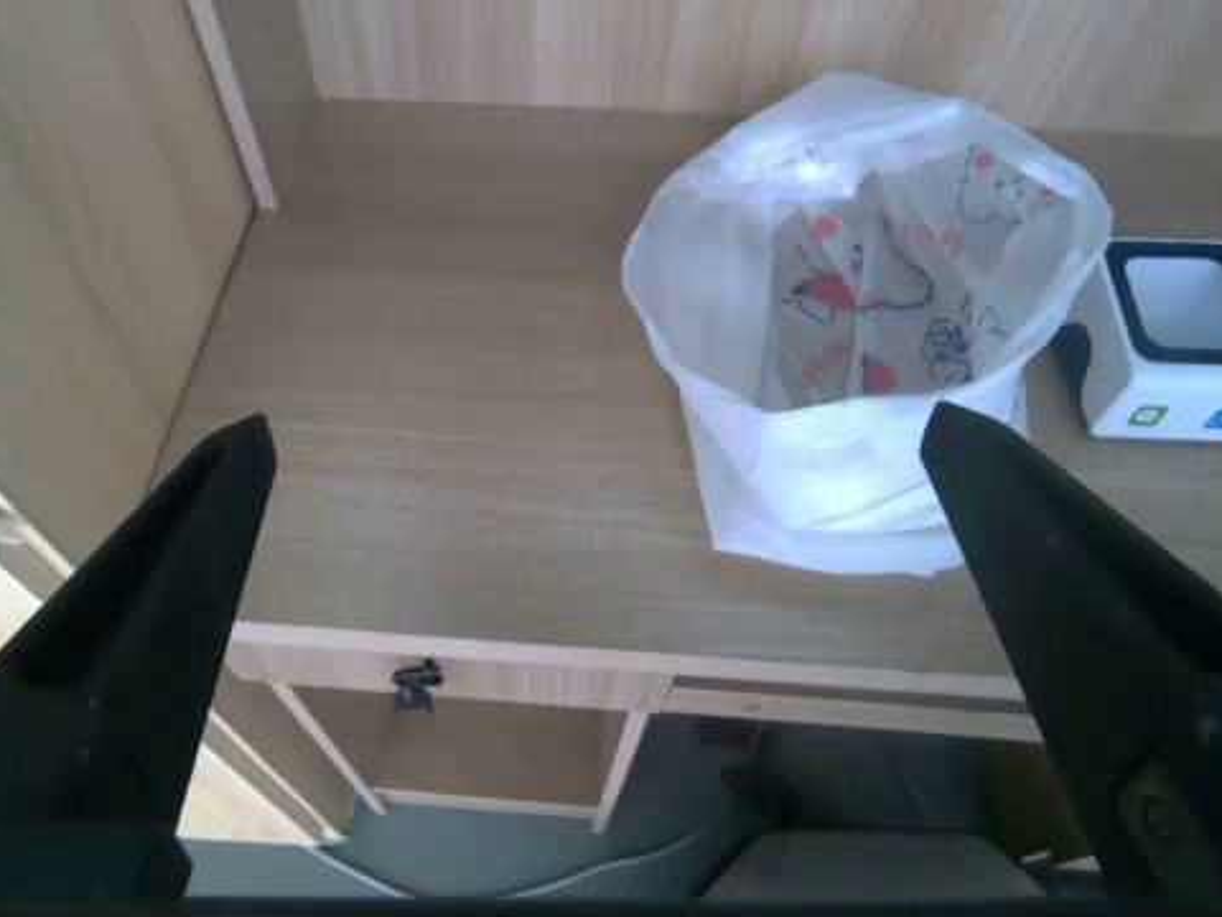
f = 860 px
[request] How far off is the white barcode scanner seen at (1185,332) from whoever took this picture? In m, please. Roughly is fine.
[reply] about 0.48 meters
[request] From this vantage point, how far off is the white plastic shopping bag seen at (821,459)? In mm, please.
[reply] about 394 millimeters
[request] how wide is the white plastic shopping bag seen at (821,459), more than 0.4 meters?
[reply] no
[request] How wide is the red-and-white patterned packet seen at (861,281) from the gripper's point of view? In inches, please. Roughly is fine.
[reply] about 9 inches
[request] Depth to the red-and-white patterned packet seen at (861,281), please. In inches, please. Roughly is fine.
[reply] about 22 inches
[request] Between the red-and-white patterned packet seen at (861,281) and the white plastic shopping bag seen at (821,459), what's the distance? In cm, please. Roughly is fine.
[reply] about 23 centimeters
